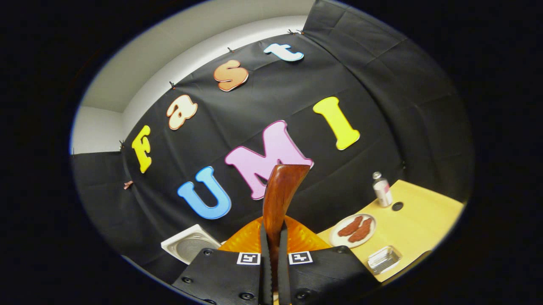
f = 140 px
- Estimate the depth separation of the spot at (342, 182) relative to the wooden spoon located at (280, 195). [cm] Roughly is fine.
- Looks like 53 cm.
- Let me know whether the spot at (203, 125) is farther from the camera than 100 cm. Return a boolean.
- False
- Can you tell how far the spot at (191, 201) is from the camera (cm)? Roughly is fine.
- Depth: 66 cm.
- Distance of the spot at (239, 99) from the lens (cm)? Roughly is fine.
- Somewhere near 67 cm.
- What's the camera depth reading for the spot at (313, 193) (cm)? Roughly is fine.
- Somewhere near 64 cm.
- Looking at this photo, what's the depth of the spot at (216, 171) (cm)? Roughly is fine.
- Roughly 66 cm.
